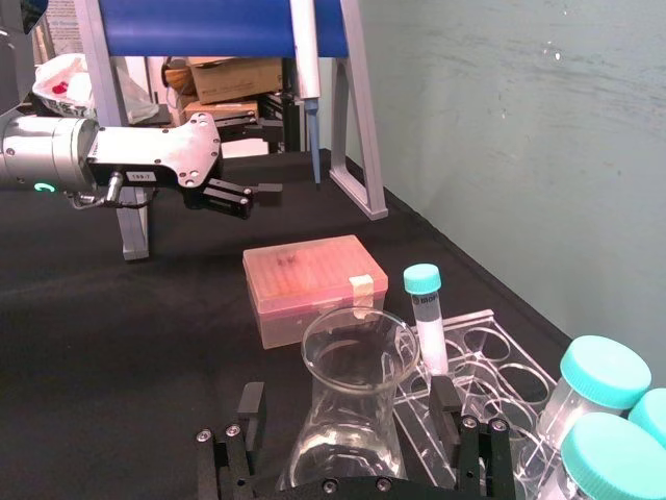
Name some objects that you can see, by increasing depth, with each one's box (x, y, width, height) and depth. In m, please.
clear bottle turquoise lid: [561, 413, 105, 87]; 0.148 m
clear glass flask: [278, 307, 141, 183]; 0.174 m
clear bottle turquoise lid: [560, 335, 91, 74]; 0.183 m
clear bottle turquoise lid: [404, 264, 37, 31]; 0.242 m
white plastic bag: [32, 53, 127, 71]; 1.095 m
cardboard box: [188, 57, 94, 47]; 1.717 m

